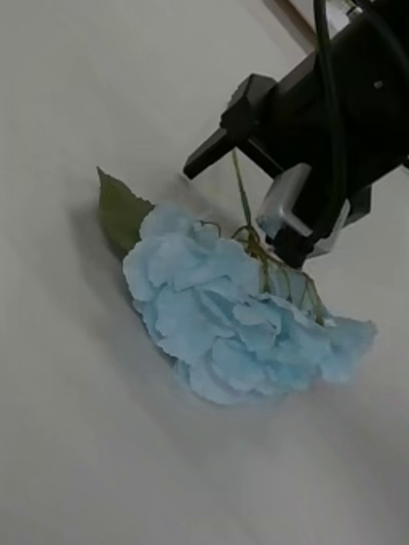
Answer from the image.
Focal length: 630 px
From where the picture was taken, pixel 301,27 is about 71.6 cm away.
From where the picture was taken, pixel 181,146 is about 48.6 cm away.
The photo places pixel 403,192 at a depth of 69.9 cm.
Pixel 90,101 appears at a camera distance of 44.0 cm.
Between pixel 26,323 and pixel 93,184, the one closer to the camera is pixel 26,323.
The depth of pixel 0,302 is 33.6 cm.
